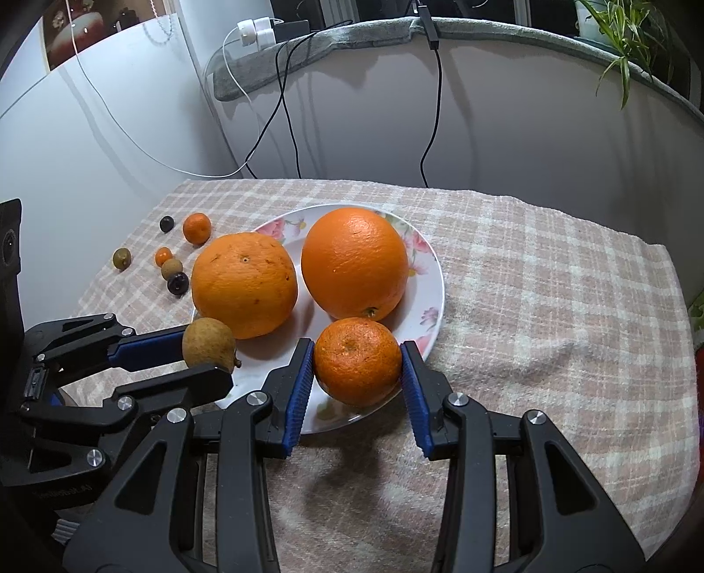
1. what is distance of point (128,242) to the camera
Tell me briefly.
About 35.8 centimeters.
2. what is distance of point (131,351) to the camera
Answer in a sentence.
It's roughly 9.9 centimeters from the lens.
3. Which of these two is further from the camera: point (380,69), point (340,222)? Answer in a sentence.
My answer is point (380,69).
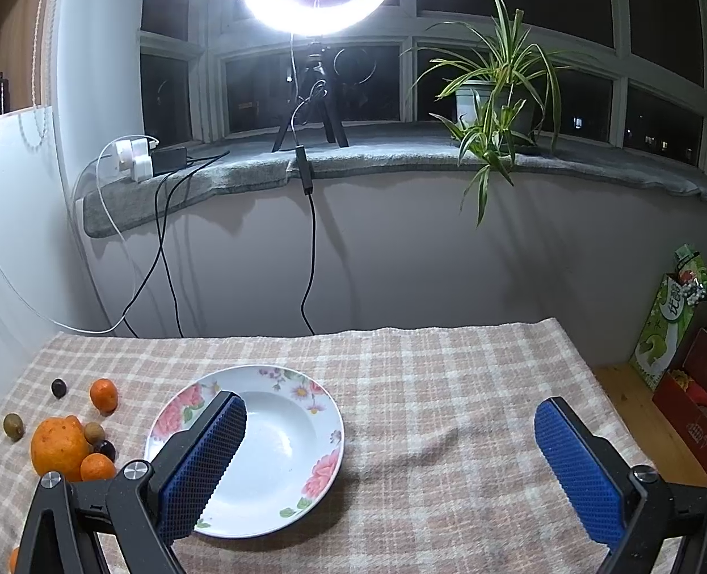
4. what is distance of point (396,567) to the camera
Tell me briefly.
About 17.9 centimeters.
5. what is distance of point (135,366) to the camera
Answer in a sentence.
It's roughly 37.9 centimeters from the lens.
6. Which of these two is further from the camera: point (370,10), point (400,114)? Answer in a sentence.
My answer is point (400,114).
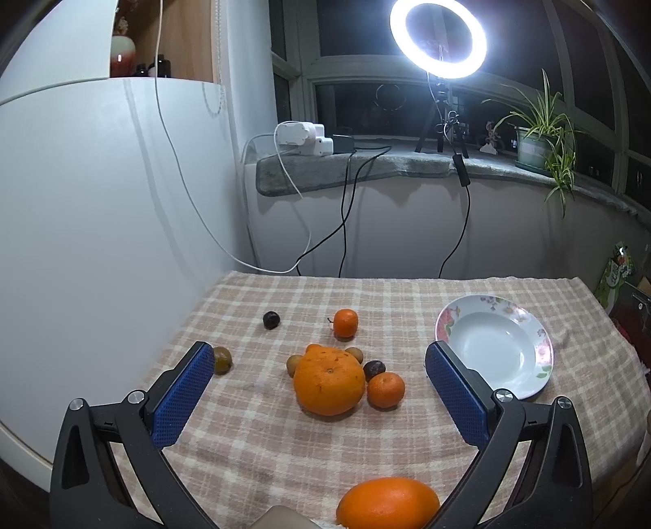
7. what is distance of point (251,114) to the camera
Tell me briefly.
About 53.3 centimeters.
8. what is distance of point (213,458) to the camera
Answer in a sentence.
It's roughly 18.0 centimeters from the lens.
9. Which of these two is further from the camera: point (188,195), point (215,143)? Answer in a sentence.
My answer is point (215,143).
